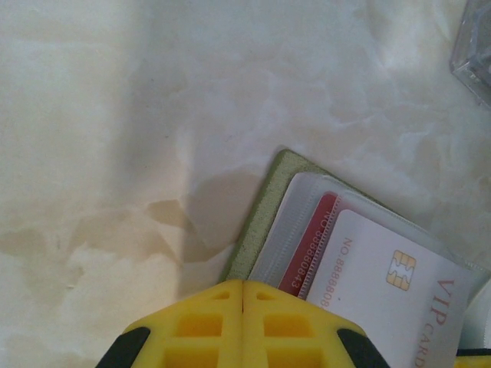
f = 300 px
Were the red card at <294, 277> swapped with the white VIP credit card at <377, 279>, would the red card at <294, 277> move toward the left side of the frame?
A: yes
B: no
-> B
To find the white VIP credit card at <377, 279> in the image after spotting the red card at <294, 277>, should I look right or left?
A: left
B: right
-> B
